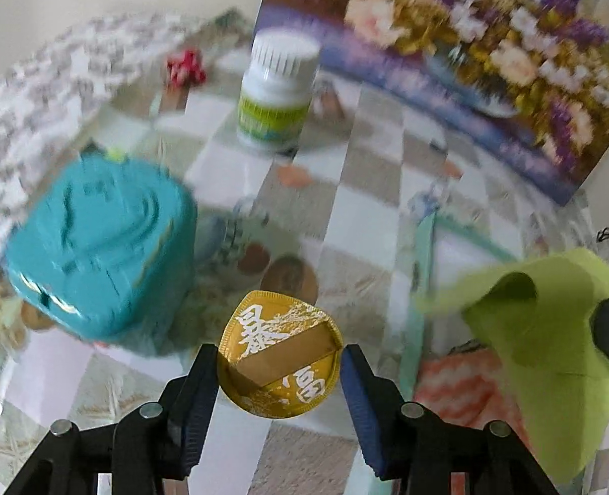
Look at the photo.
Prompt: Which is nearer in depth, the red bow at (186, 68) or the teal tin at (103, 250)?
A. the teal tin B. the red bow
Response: A

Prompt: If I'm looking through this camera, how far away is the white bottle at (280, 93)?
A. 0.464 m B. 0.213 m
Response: B

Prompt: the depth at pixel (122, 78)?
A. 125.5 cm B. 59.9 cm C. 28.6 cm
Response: C

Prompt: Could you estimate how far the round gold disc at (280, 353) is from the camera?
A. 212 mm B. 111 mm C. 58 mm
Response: B

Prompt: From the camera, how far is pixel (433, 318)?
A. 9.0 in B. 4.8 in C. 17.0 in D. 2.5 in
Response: A

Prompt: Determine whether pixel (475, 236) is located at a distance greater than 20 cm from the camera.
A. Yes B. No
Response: A

